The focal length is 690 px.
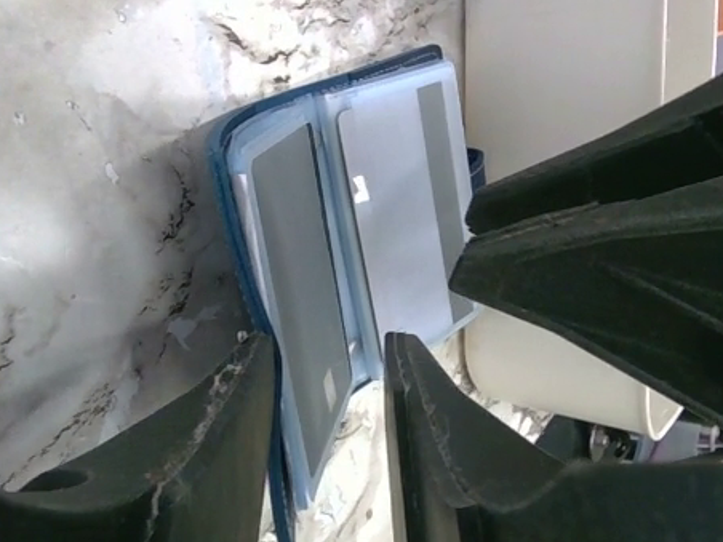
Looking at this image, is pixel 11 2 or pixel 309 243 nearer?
pixel 11 2

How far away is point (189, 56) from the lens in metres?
0.173

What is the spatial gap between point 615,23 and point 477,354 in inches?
5.69

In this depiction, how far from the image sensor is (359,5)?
226 mm

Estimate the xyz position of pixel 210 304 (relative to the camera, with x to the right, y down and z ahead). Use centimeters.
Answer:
(-4.0, 0.9, 18.5)

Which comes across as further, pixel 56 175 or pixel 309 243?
pixel 309 243

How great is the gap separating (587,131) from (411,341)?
138 millimetres

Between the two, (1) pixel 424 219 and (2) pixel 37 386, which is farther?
(1) pixel 424 219

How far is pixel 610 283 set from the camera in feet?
0.520

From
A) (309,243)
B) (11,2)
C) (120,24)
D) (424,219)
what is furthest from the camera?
(424,219)

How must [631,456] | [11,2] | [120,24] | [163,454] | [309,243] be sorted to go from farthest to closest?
[631,456] → [309,243] → [120,24] → [11,2] → [163,454]

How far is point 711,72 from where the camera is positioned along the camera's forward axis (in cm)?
29.8

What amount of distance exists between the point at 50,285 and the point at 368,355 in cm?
10.4

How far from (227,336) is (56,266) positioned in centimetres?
5.5

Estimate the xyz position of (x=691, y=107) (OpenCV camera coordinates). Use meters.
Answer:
(0.078, -0.038, 0.161)

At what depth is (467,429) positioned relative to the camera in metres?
0.091

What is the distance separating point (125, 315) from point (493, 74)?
0.552 feet

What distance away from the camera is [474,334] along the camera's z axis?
0.990 ft

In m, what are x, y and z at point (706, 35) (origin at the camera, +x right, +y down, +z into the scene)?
(0.150, -0.103, 0.297)

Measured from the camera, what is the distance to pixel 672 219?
5.50 inches

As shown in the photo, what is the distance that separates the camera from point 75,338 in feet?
0.505

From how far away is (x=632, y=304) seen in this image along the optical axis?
0.524ft

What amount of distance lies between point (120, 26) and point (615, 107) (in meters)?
0.158
